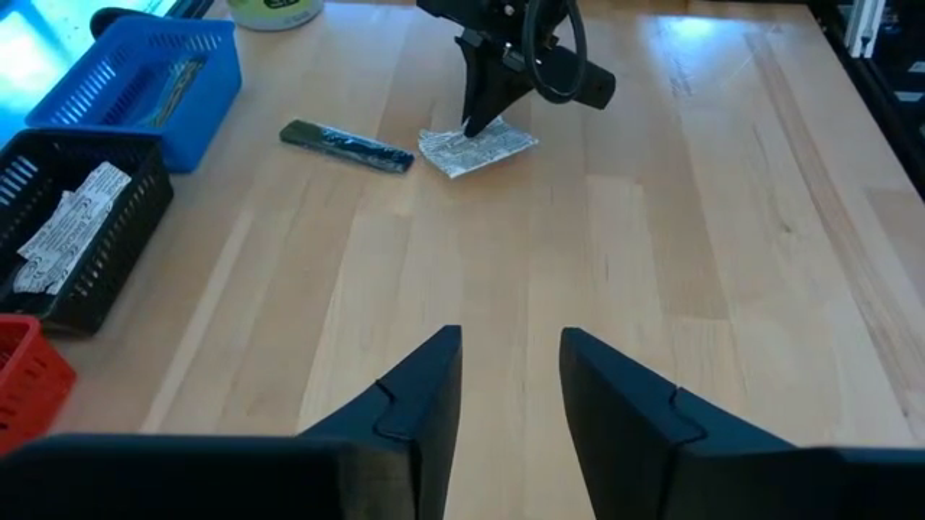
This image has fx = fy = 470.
State the gripper-frame displacement from the fingertips to the black bin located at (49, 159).
Answer: Looks like 33.9 centimeters left, 0.9 centimeters up and 27.2 centimeters forward.
